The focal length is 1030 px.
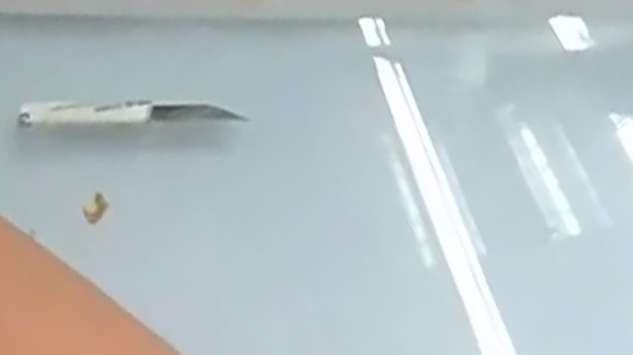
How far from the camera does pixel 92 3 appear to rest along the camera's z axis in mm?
419

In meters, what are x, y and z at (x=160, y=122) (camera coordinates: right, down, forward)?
(-0.056, -0.020, 0.370)

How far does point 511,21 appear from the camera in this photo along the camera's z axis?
15.01 inches

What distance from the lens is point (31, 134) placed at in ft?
1.23

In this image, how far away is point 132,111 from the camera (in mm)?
370

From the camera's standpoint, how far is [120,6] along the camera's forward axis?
0.42m

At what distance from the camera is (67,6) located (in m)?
0.42

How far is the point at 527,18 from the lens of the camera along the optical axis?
1.250ft

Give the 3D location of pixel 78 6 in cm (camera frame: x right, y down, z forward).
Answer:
(-9.6, -6.9, 41.9)

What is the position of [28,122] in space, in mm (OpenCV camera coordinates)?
(-104, -20, 373)

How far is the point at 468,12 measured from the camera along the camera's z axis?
379 mm

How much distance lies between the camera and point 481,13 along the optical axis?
0.38 meters
